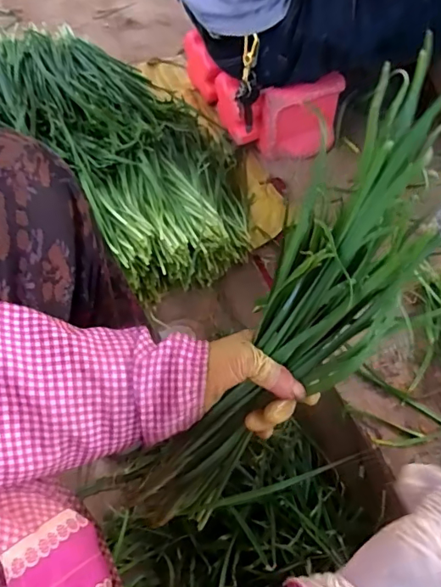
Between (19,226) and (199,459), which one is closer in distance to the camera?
(19,226)

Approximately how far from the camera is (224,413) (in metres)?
0.39

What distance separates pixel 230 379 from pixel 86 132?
63.2cm

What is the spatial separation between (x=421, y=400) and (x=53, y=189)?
1.416 feet

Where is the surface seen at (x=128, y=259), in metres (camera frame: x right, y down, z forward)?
(-0.139, -0.048, 0.737)

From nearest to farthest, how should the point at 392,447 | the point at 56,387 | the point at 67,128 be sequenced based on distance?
the point at 56,387
the point at 392,447
the point at 67,128

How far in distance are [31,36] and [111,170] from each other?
329 mm

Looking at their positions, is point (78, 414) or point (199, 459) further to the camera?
point (199, 459)

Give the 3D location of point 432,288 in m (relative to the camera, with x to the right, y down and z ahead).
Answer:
(0.258, -0.004, 0.580)

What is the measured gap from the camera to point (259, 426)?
1.234ft

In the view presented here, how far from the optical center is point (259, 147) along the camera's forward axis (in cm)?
100.9

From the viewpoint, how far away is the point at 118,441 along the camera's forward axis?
37.3 centimetres

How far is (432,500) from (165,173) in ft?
2.24

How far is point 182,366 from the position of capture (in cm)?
35.8

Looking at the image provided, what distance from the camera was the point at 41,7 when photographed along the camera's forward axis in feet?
4.30

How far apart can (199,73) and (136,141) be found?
34.5 centimetres

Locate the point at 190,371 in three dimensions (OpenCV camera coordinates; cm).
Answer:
(-2.3, 6.0, 35.9)

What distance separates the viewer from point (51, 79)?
0.87m

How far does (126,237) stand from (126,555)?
0.45 meters

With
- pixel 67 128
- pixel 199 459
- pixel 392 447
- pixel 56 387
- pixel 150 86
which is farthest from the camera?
pixel 150 86

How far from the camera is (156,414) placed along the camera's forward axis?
0.36 m

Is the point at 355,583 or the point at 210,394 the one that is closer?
the point at 355,583

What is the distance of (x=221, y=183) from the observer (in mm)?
913
